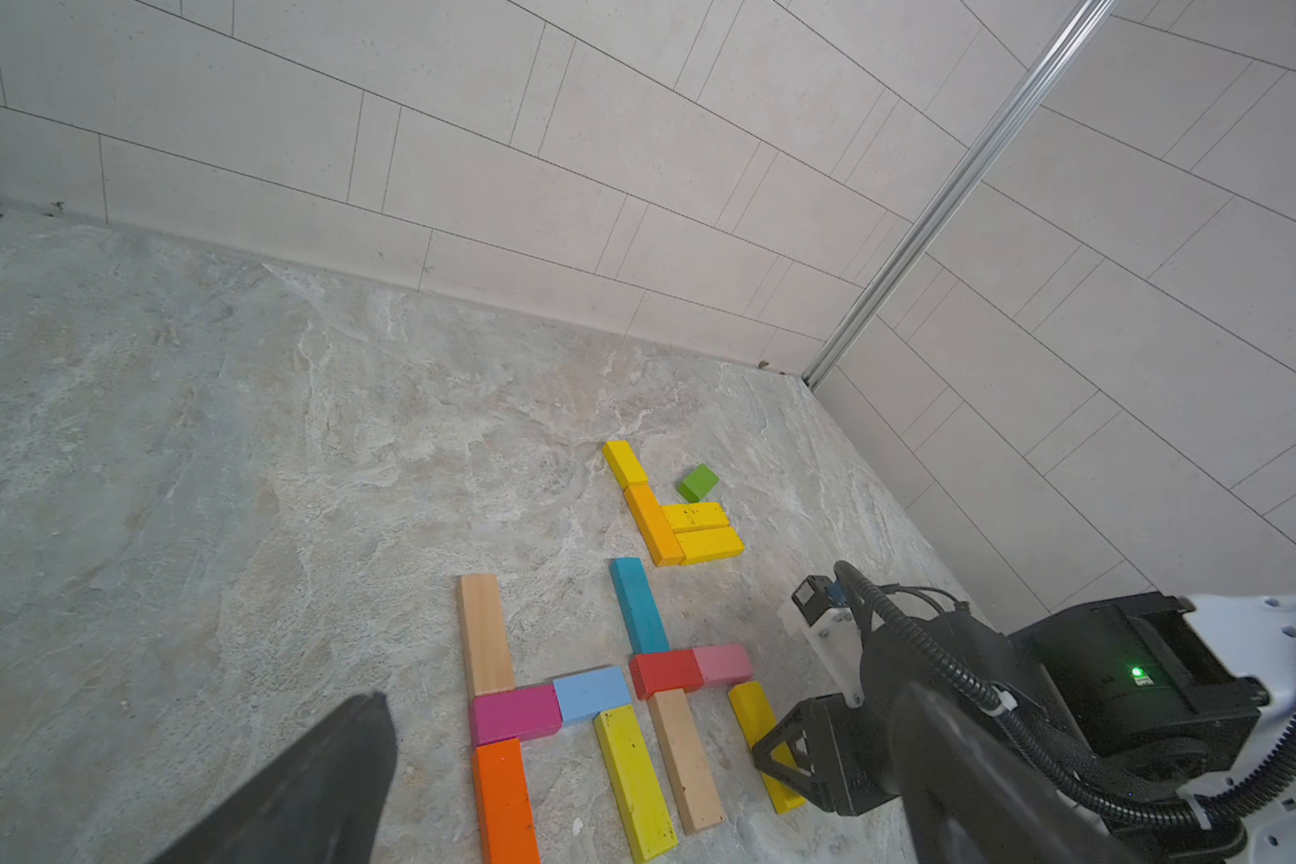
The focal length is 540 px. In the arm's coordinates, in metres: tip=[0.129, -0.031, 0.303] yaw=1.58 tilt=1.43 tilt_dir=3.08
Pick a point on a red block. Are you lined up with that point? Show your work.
Red block: pixel (659, 671)
Spot straight below the gripper: below the picture
Offset right in the picture ≈ 0.156 m
Offset up in the picture ≈ 0.193 m
Picture right, in the arm's axes = (cos(yaw), sin(yaw)) = (cos(1.58), sin(1.58)) = (-0.009, 1.000)
Picture up, in the arm's axes = (-sin(yaw), cos(yaw)) = (-1.000, -0.009)
Move = offset right * picture right + offset up * picture up = 0.156 * (-0.009, 1.000) + 0.193 * (-1.000, -0.009) = (-0.194, 0.154) m
Goal = tip + move = (0.129, -0.031) + (-0.194, 0.154) = (-0.065, 0.123) m
Length of the move = sqrt((-0.194)^2 + 0.154^2) = 0.248 m
Lined up (within 0.02 m)? 0.248 >= 0.02, so no
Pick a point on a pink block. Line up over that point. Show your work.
Pink block: pixel (509, 715)
Spot straight below the gripper: below the picture
Offset right in the picture ≈ 0.038 m
Offset up in the picture ≈ 0.132 m
Picture right, in the arm's axes = (cos(yaw), sin(yaw)) = (cos(1.58), sin(1.58)) = (-0.009, 1.000)
Picture up, in the arm's axes = (-sin(yaw), cos(yaw)) = (-1.000, -0.009)
Move = offset right * picture right + offset up * picture up = 0.038 * (-0.009, 1.000) + 0.132 * (-1.000, -0.009) = (-0.132, 0.037) m
Goal = tip + move = (0.129, -0.031) + (-0.132, 0.037) = (-0.003, 0.006) m
Length of the move = sqrt((-0.132)^2 + 0.037^2) = 0.137 m
Lined up before moving (within 0.02 m)? 0.137 >= 0.02, so no
